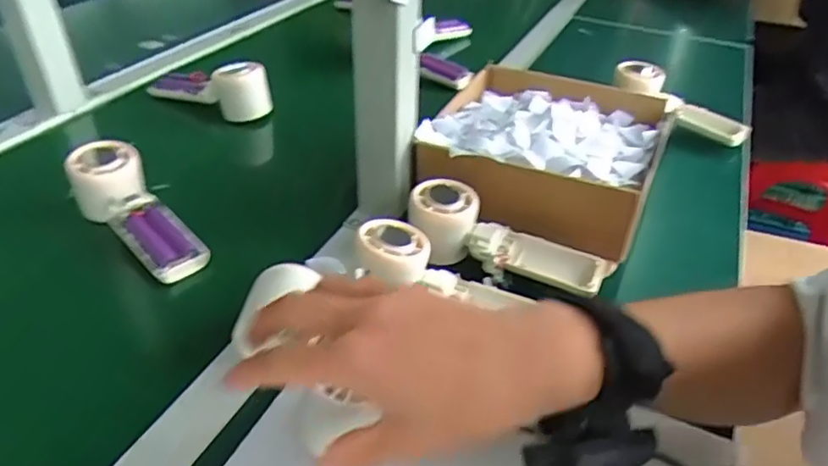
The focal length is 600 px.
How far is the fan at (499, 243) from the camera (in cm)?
49.7
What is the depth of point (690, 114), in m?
0.706
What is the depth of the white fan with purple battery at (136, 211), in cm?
52.7
